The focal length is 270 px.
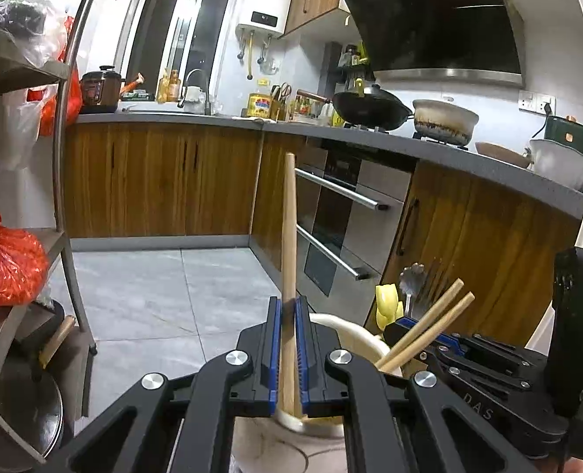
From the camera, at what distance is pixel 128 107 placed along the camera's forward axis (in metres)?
1.454

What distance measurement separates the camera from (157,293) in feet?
3.642

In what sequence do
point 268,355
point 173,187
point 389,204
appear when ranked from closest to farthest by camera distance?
point 268,355 < point 389,204 < point 173,187

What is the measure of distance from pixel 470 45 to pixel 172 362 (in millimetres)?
1652

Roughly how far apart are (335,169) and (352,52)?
1062 millimetres

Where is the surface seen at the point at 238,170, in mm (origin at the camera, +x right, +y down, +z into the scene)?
(-299, -376, 1491)

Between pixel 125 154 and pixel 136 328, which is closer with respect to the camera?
pixel 136 328

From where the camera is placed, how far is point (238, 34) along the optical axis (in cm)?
156.6

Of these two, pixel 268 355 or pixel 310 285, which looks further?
pixel 310 285

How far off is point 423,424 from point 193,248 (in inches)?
63.99

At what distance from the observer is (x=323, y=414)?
68 millimetres

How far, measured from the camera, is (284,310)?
0.123 m

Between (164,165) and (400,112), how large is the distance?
3.862 ft

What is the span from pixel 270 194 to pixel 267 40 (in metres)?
1.306

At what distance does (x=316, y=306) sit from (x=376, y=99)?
85.4 cm

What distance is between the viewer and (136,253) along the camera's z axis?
137.1 centimetres

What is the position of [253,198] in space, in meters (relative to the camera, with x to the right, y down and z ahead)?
(-0.228, -0.227, 1.602)

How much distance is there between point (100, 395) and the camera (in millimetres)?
553

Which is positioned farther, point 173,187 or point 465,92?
point 173,187

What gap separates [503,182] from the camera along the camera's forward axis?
37.2cm

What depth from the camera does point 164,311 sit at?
39.73 inches

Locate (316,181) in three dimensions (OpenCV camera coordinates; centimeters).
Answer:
(8.5, -19.0, 91.5)

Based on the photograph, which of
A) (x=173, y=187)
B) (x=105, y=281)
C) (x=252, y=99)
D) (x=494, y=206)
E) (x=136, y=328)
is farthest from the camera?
(x=252, y=99)
